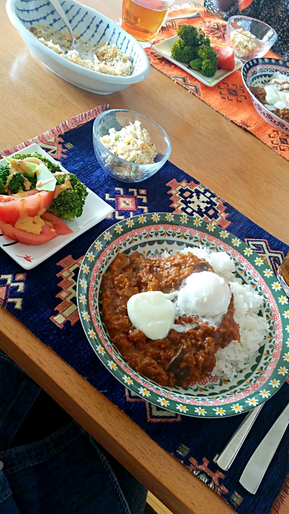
The overall length of the poached egg near [188, 303] works out to 0.10 metres.
To fit around the plate of curry rice near [202, 344], the fingers should spread 0.23 metres.
Measured from the camera, the closer of the poached egg near [188, 303] and the white rectangular plate near [197, 74] is the poached egg.
